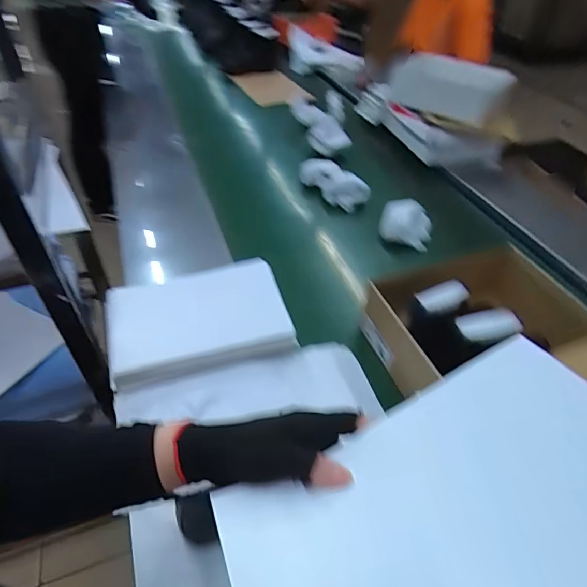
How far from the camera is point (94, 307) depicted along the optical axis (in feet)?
3.573

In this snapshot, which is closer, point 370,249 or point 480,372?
point 480,372

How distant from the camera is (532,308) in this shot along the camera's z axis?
841 millimetres

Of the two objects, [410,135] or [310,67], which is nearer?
[410,135]

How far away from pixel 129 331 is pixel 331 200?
26.16 inches

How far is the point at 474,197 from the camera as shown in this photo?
124.9cm

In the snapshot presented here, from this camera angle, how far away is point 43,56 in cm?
216.1

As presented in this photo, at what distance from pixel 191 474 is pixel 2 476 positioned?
14.0cm

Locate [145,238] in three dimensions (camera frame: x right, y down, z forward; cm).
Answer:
(-84.4, -31.2, 232.8)

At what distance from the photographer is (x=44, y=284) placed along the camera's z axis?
594 millimetres

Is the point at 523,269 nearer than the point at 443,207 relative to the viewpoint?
Yes

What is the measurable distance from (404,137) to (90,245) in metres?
1.007

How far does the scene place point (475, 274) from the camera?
2.793 ft

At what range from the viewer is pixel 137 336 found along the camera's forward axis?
0.774m

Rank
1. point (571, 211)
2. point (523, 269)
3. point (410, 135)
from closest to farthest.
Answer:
point (523, 269) < point (410, 135) < point (571, 211)

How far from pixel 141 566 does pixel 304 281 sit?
94.5 cm

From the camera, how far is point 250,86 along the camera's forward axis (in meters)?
2.199

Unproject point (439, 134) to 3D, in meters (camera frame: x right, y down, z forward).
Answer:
(0.471, -0.512, 1.314)

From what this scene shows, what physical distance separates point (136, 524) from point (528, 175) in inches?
62.43

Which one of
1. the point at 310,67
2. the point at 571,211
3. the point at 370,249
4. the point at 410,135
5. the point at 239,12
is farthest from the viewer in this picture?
the point at 239,12

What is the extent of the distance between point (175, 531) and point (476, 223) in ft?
3.684

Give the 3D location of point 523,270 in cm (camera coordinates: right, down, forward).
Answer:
(46.3, -4.6, 82.1)

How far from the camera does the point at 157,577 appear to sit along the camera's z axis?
0.520 m
